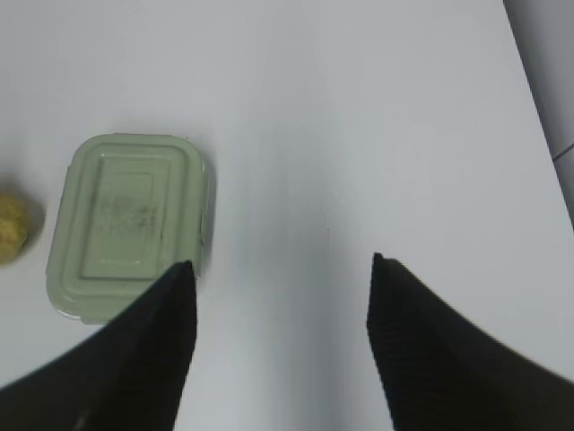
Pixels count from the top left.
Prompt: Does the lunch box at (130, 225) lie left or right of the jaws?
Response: left

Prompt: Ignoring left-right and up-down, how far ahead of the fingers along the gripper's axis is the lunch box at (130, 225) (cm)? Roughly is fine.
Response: approx. 18cm

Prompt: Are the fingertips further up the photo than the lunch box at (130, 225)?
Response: no

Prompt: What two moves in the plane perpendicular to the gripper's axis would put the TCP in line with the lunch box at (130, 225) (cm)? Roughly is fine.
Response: left by 11cm and down by 8cm

